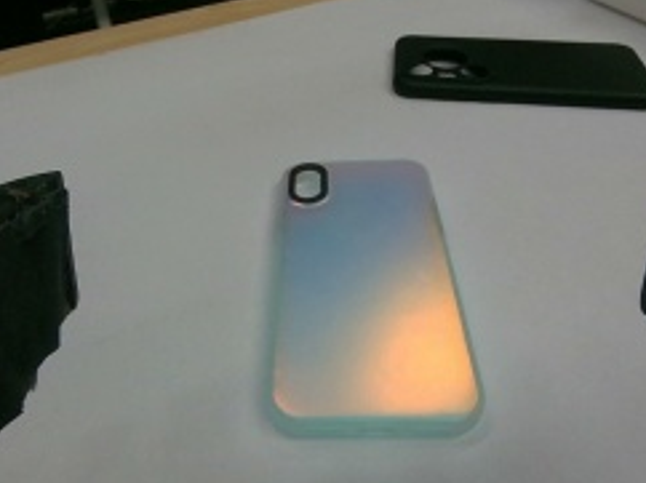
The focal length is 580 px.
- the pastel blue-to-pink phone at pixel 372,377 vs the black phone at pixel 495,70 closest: the pastel blue-to-pink phone
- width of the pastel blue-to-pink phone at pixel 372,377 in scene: 7.5 cm
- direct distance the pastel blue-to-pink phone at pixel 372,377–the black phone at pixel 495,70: 23.9 cm
